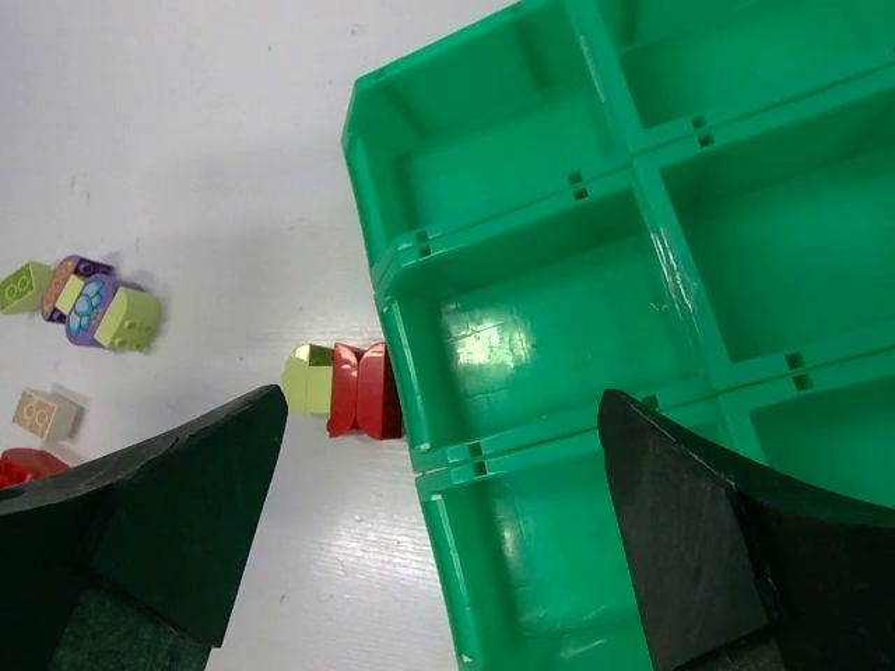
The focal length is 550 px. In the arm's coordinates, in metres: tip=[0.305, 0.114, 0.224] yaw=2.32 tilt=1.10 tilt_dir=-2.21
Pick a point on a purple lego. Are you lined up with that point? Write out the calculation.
Purple lego: at (98, 292)
Where the gripper would land if lowered vertically: (541, 420)
Offset right in the image: about -0.370 m
Offset up in the image: about 0.109 m
Image right, in the arm's axes = (cos(yaw), sin(yaw)) = (cos(2.32), sin(2.32)) = (-0.681, 0.732)
Image up, in the arm's axes = (-sin(yaw), cos(yaw)) = (-0.732, -0.681)
Move = offset right * image right + offset up * image up = -0.370 * (-0.681, 0.732) + 0.109 * (-0.732, -0.681) = (0.172, -0.345) m
New position = tip + move = (0.305, 0.114) + (0.172, -0.345) = (0.477, -0.231) m
Length of the move = sqrt(0.172^2 + (-0.345)^2) = 0.385 m
Lined up (within 0.02 m)? 0.385 >= 0.02, so no
